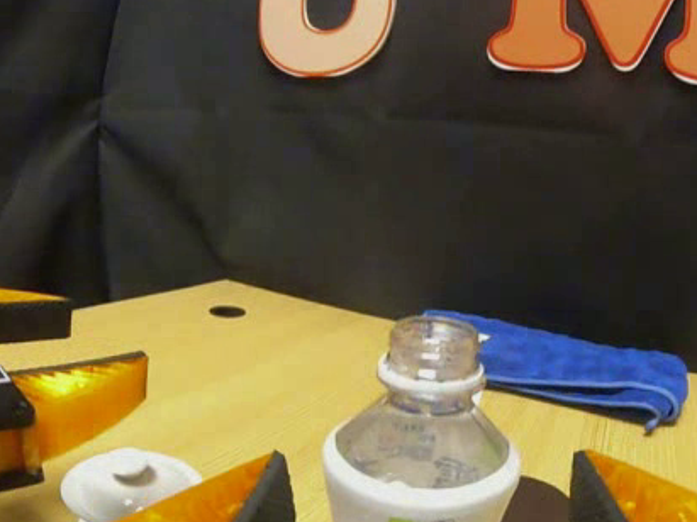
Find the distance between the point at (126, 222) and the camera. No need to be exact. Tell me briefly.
The point at (126, 222) is at a depth of 85 centimetres.
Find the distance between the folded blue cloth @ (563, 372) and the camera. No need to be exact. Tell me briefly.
The folded blue cloth @ (563, 372) is at a depth of 49 centimetres.
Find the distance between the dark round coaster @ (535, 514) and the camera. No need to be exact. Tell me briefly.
The dark round coaster @ (535, 514) is at a depth of 31 centimetres.
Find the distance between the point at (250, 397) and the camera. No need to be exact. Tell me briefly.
The point at (250, 397) is at a depth of 47 centimetres.
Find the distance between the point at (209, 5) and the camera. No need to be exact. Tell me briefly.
The point at (209, 5) is at a depth of 79 centimetres.
